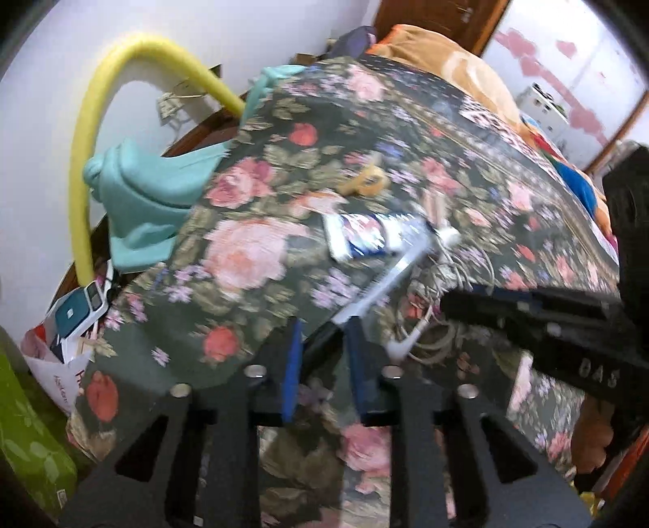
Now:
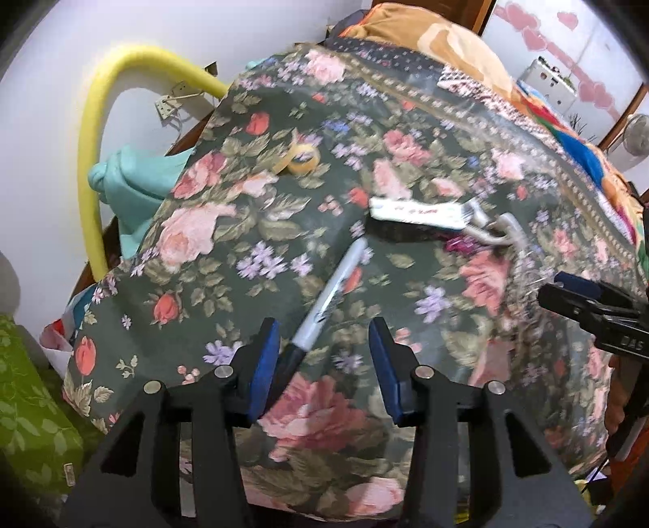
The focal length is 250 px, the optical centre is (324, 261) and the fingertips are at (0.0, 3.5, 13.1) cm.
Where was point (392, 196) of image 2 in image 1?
[443, 226]
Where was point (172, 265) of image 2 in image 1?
[234, 292]
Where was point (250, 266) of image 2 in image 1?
[326, 295]
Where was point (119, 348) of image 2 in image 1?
[152, 390]
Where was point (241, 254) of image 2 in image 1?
[316, 282]
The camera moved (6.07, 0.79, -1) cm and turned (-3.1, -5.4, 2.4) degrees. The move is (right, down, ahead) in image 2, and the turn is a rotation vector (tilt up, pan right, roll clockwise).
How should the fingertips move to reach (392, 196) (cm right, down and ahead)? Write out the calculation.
In image 1: (443, 226)
Lens distortion: too large to triangulate
Depth ≈ 20.9 cm
Right of the camera ≈ 5.9 cm
Down from the camera ≈ -5.7 cm
Offset = (right, down, depth) - fingertips = (5.9, -5.7, 20.9) - (0.0, 3.5, 13.1) = (5.9, -9.2, 7.8) cm
Between the fingers? no
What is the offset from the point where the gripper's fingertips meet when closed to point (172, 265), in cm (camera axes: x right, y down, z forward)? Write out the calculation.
In image 1: (234, 292)
Lens distortion: too large to triangulate
Depth ≈ 13.7 cm
Right of the camera ≈ -9.6 cm
Down from the camera ≈ 0.3 cm
Offset = (right, down, depth) - fingertips = (-9.6, 0.3, 13.7) - (0.0, 3.5, 13.1) = (-9.6, -3.2, 0.6) cm
Between the fingers? no
